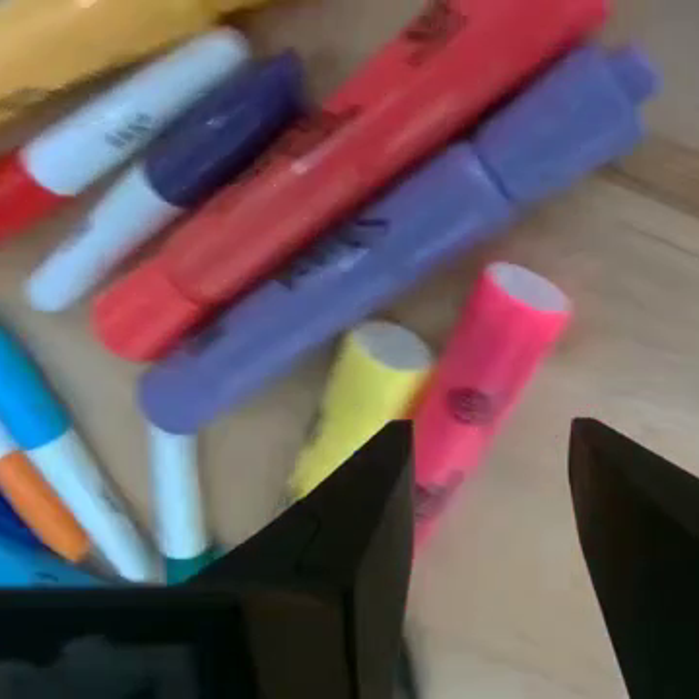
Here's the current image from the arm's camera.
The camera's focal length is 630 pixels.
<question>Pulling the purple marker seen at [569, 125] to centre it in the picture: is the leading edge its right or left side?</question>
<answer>left</answer>
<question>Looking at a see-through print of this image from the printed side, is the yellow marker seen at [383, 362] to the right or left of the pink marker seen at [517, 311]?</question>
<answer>left</answer>
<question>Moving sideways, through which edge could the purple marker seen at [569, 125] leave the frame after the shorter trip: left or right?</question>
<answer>right</answer>
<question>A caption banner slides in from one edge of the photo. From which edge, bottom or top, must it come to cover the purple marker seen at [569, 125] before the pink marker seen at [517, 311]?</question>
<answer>top</answer>
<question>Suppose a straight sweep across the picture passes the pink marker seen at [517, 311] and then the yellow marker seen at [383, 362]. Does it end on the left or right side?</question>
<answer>left</answer>
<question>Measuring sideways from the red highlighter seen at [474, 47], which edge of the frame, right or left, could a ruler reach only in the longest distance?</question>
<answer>left</answer>
